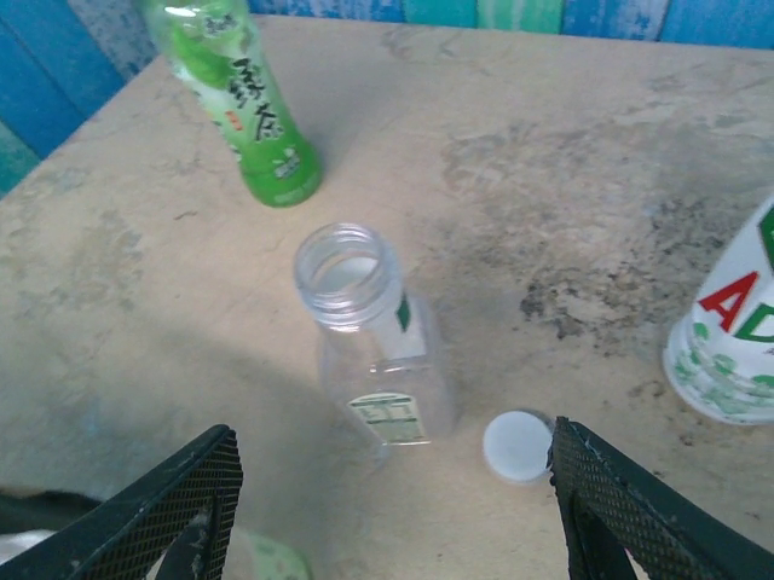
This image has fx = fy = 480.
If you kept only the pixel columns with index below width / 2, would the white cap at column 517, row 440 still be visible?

no

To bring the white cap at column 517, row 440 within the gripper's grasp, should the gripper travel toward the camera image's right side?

yes

